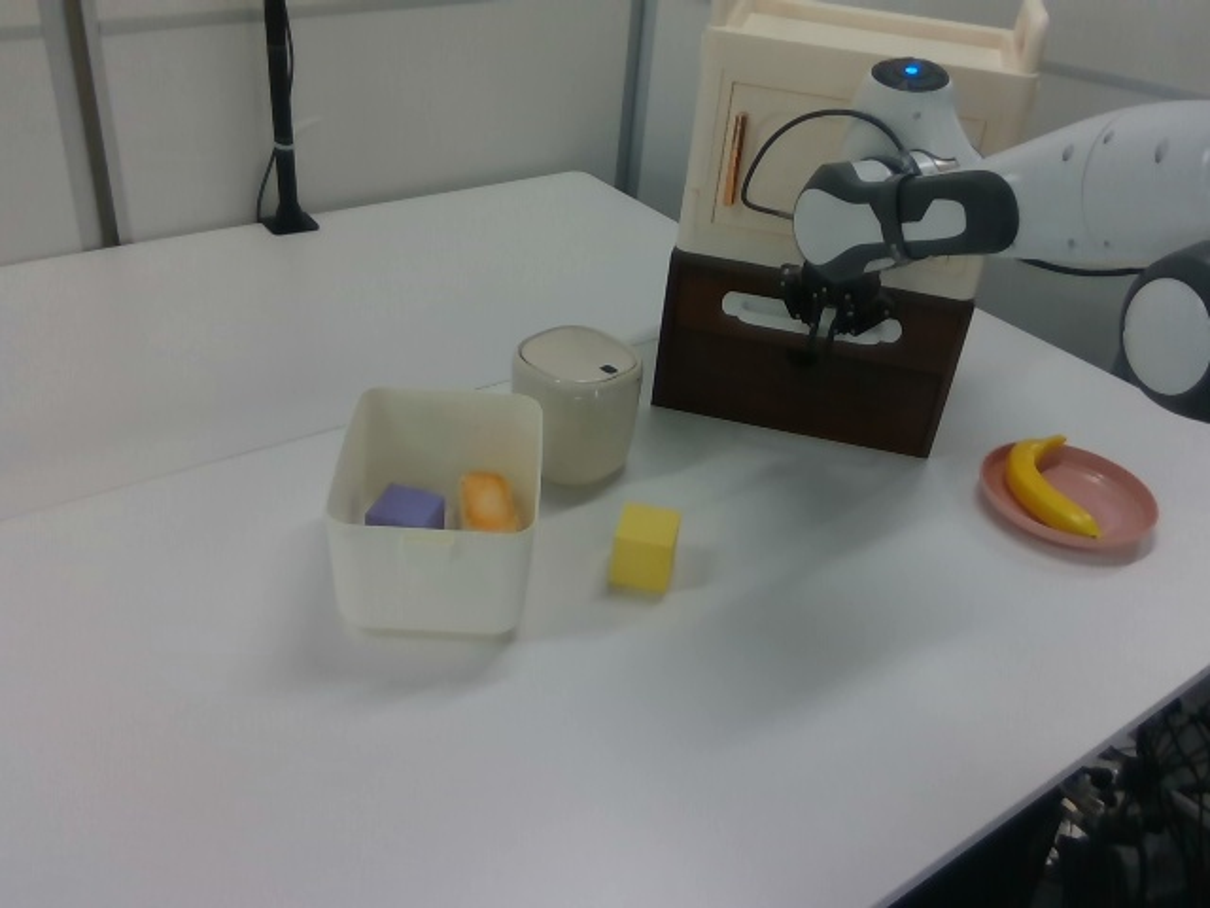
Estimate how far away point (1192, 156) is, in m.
0.696
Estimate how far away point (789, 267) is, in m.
1.237
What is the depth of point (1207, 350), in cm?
63.1
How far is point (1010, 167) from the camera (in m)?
0.815
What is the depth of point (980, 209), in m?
0.827
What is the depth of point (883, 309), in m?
1.217
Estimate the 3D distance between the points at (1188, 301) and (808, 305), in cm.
64.1
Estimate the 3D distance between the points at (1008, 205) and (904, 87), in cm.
23.3
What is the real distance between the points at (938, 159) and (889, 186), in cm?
11.5
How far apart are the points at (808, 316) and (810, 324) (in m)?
0.009
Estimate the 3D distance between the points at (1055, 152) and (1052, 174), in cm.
1.7
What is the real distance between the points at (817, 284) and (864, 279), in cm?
6.4
